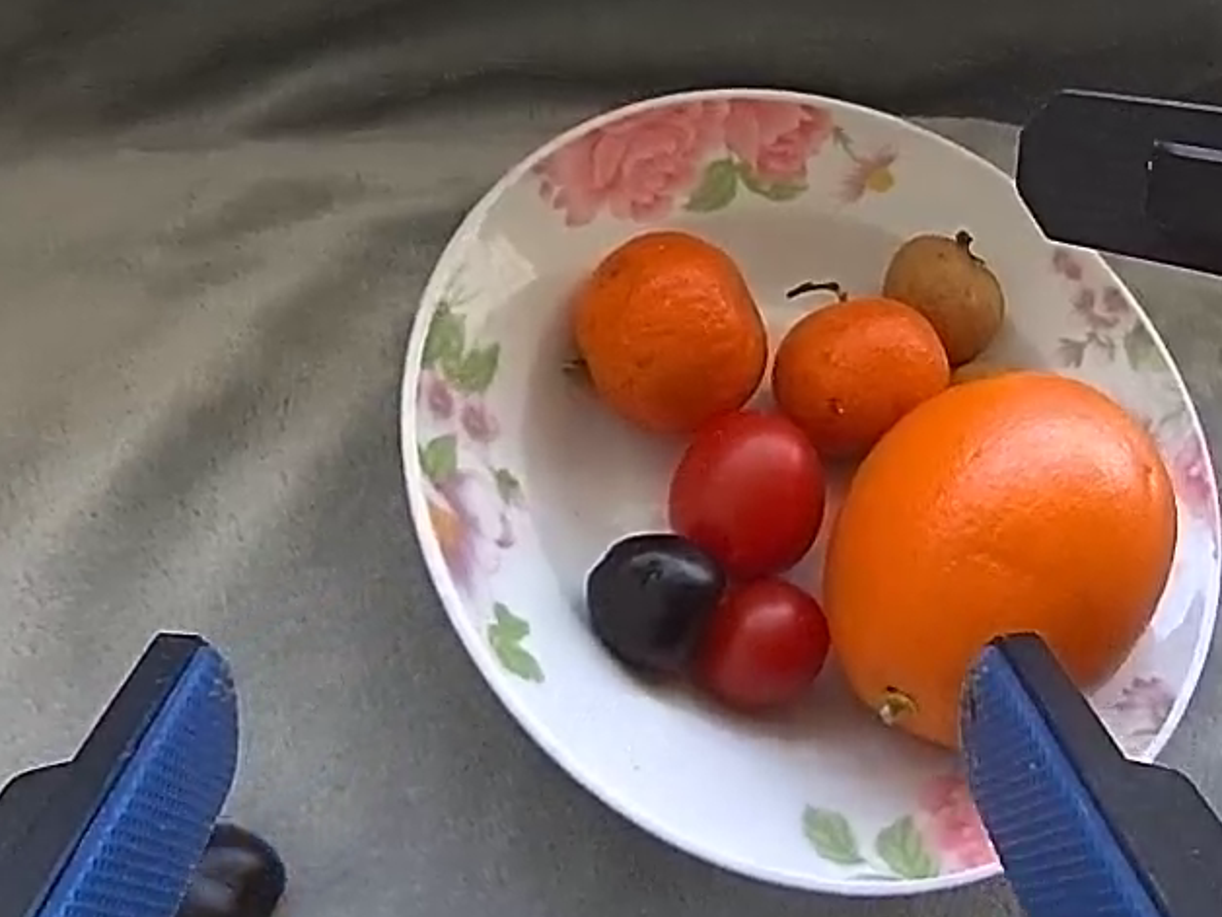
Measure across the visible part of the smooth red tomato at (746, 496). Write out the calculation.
Actual size ≈ 2.9 cm
Edges: (705, 550), (799, 431)
Size in pixels = sqrt((799 - 705)^2 + (550 - 431)^2) = 152 px
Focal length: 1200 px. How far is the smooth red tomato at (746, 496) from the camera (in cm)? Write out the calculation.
Depth = focal length * actual size / size in pixels = 1200 * 2.9 / 152 = 22.9 cm
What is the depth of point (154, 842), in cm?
9.0
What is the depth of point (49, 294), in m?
0.241
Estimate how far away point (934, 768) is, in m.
0.211
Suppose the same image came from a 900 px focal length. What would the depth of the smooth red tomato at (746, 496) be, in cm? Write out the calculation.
Depth = focal length * actual size / size in pixels = 900 * 2.9 / 152 = 17.2 cm
